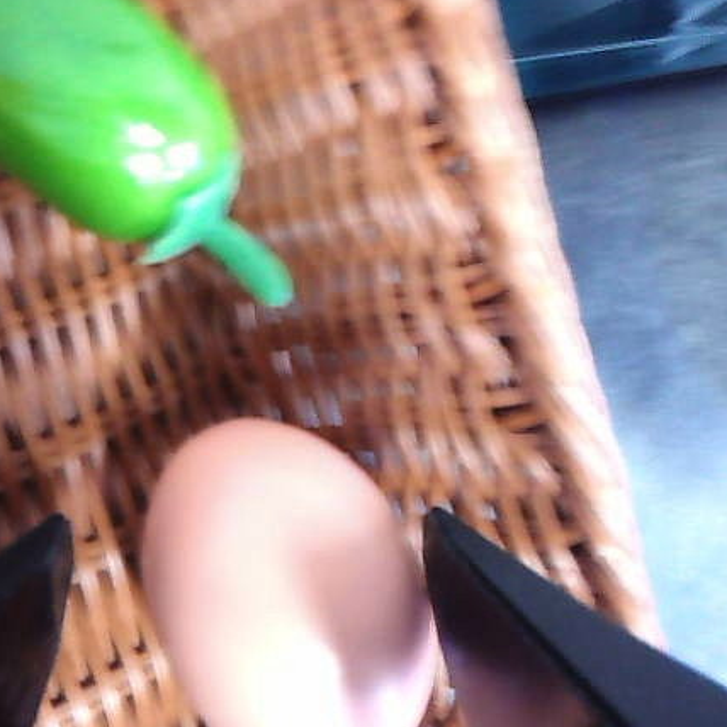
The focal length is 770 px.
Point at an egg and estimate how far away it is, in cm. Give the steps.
Location: (289, 591)
Edges: (163, 644), (410, 549)
Size in the image = sqrt((410 - 163)^2 + (644 - 549)^2) = 265 px
Actual size: about 4.1 cm
Distance from the camera = focal length * actual size / size in the image = 770 * 4.1 / 265 = 11.9 cm
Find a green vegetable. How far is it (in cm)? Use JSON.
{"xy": [36, 77], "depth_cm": 10.2}
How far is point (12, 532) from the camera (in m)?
0.131
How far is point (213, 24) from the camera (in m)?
0.132
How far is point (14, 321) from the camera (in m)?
0.131
